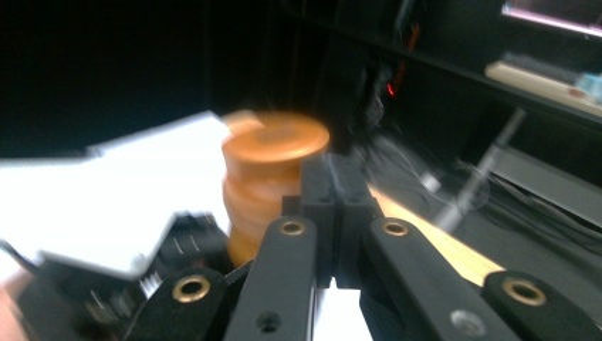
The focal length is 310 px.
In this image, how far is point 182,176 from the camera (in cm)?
44.6

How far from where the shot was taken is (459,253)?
17.26 inches

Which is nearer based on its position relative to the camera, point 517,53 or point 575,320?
point 575,320

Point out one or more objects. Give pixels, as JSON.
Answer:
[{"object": "cap", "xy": [274, 166]}]

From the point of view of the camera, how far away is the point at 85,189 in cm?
11.0

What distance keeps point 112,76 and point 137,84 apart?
0.287ft

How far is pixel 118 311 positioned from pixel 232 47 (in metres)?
1.318

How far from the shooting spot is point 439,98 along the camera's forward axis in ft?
5.421

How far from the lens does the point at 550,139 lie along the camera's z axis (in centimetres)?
130.2

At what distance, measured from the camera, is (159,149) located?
48.7 cm

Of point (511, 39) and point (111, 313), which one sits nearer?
point (111, 313)

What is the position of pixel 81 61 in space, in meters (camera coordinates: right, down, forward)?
(-0.680, -0.337, 0.952)

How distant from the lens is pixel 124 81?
108.1 cm

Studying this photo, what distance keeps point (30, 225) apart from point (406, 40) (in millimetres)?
1937

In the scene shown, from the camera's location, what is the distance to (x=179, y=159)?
1.561 ft

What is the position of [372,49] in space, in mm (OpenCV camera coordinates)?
(249, -418, 1063)

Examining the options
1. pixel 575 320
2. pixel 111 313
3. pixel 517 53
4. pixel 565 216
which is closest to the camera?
pixel 575 320

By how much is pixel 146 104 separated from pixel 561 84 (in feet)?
4.663
